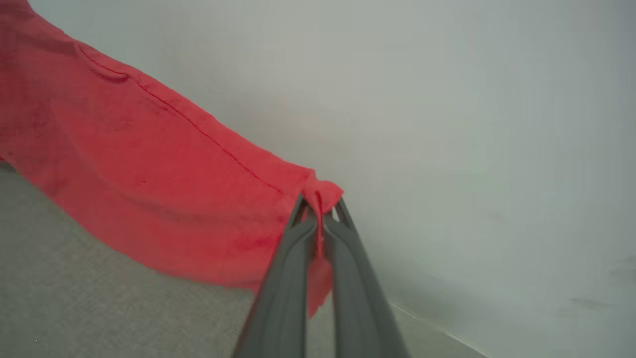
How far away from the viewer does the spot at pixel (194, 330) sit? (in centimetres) Along the camera's viewing axis, the spot at pixel (194, 330) is 18.7 cm out.
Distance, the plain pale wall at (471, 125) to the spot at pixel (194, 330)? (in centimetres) The spot at pixel (194, 330) lies at a distance from the plain pale wall at (471, 125) of about 31.5 cm.
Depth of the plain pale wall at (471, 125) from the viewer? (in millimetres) Looking through the camera, the plain pale wall at (471, 125) is about 248 mm away.
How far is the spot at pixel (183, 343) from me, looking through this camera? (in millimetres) The z-distance from the camera to the spot at pixel (183, 343) is 180 mm.
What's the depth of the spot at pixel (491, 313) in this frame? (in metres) The z-distance from the camera to the spot at pixel (491, 313) is 0.406 m.
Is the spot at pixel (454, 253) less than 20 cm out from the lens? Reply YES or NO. NO
